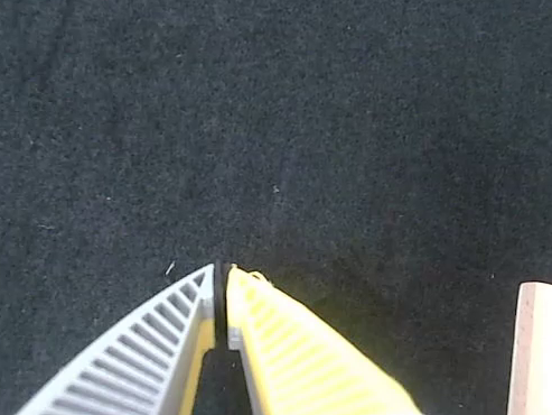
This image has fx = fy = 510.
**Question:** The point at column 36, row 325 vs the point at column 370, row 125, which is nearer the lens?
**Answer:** The point at column 36, row 325

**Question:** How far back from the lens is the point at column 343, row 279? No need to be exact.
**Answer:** Roughly 0.16 m

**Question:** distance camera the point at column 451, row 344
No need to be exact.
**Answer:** Roughly 0.16 m

